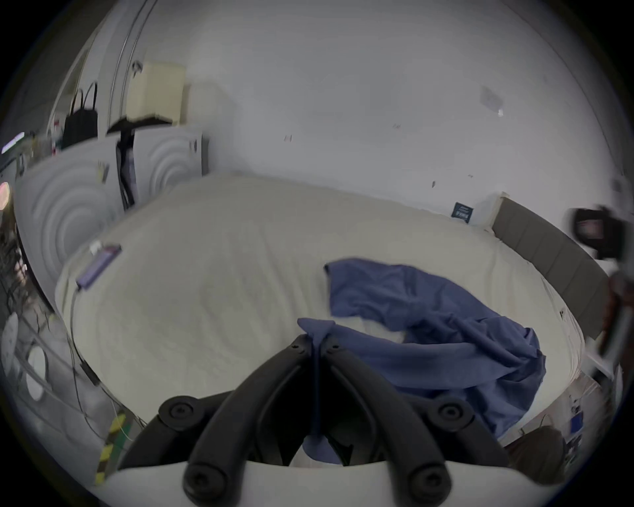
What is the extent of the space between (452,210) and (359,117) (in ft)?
2.897

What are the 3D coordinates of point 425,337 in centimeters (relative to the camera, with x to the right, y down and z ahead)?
(17.9, 13.7, 25.6)

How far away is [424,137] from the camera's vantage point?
880 mm

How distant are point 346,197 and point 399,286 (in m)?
0.629

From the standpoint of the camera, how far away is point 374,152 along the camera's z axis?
0.998m

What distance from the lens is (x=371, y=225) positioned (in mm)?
620

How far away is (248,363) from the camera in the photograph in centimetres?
20.5

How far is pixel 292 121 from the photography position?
3.161 ft

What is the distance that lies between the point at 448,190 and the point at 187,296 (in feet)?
4.704

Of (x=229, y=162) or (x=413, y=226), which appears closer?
(x=413, y=226)

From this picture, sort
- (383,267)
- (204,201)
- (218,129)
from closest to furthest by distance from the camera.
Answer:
(383,267) < (204,201) < (218,129)

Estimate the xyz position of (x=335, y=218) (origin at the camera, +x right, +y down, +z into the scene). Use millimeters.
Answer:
(60, -120, 616)

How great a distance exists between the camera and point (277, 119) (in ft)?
3.165

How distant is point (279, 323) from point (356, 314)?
126 millimetres

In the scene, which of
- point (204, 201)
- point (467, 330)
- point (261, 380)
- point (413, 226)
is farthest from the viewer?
point (413, 226)

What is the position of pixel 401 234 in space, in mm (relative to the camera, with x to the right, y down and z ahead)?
(290, -67, 601)

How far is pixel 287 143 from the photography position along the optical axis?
1.040m

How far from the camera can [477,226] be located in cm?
100.4

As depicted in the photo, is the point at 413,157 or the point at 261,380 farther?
the point at 413,157

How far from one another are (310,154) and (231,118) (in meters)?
0.627

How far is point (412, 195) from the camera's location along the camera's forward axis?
1.089 meters

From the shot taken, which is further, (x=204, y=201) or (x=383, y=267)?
(x=204, y=201)

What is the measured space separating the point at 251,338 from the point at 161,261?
11.09 inches
